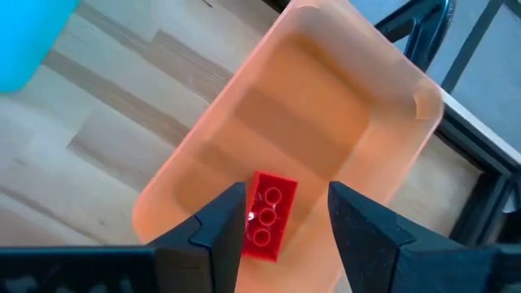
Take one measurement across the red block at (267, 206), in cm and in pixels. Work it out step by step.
True span ≈ 6.5 cm
Opposite edges: (254, 257), (276, 176)
Apparent span = √((276 − 254)² + (257 − 176)²) = 84 px
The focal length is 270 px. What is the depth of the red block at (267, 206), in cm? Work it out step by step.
Depth = focal length × true span ÷ apparent span = 270 × 6.5 ÷ 84 = 20.9 cm
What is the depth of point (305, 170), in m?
0.231
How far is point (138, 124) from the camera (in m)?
0.203
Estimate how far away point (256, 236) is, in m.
0.201
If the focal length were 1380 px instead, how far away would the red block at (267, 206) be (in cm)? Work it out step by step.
Depth = focal length × true span ÷ apparent span = 1380 × 6.5 ÷ 84 = 106.8 cm
